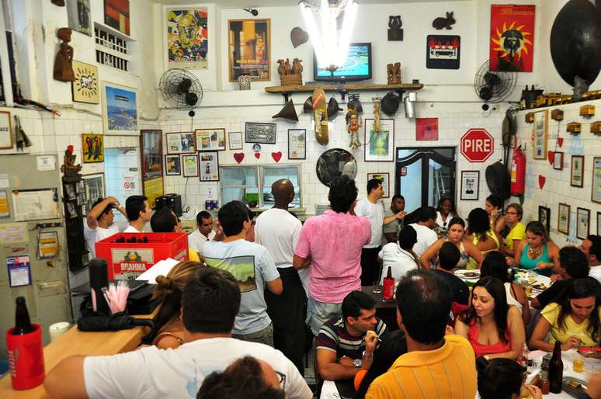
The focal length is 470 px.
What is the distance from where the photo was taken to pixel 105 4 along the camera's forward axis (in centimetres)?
614

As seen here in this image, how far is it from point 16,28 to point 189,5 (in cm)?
368

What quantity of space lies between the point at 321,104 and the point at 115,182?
3.42 m

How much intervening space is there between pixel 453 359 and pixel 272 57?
7.11m

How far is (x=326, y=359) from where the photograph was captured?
311cm

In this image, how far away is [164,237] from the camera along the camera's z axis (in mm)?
3080

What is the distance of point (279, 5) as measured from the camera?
809cm

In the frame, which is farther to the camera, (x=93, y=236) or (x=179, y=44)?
(x=179, y=44)

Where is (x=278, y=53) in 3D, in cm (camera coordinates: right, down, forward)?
(-39, -256, 823)

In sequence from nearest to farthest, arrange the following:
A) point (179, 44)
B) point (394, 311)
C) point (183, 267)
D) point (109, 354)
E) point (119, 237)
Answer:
point (109, 354) → point (183, 267) → point (119, 237) → point (394, 311) → point (179, 44)

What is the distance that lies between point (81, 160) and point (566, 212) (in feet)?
20.0

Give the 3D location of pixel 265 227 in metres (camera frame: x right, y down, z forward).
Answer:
(-0.33, 0.26, 4.43)

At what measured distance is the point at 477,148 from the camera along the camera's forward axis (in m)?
8.09

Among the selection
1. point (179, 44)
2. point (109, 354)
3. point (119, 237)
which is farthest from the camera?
point (179, 44)

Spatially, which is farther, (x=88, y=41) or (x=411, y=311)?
(x=88, y=41)

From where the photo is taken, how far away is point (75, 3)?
542cm

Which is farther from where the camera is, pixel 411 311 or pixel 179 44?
pixel 179 44

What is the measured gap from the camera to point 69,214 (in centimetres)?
506

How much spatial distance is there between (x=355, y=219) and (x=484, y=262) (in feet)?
3.91

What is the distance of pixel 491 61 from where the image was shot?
792 centimetres

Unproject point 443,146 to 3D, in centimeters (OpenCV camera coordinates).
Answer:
(249, -92, 818)

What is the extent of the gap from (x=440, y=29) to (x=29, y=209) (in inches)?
267

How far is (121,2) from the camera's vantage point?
6676 millimetres
